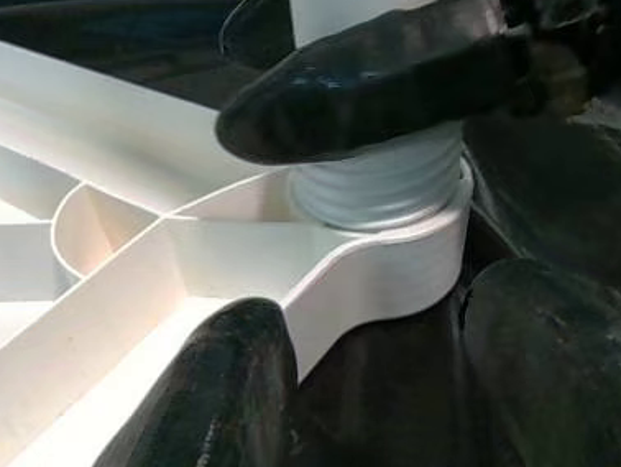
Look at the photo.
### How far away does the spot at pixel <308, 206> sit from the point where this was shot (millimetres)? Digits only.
180

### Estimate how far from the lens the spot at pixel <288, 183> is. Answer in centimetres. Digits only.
18.5

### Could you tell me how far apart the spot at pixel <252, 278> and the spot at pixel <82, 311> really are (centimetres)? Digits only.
4.4

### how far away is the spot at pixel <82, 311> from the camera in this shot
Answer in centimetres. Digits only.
15.9

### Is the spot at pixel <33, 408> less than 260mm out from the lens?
yes

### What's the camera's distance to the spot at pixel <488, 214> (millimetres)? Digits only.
218

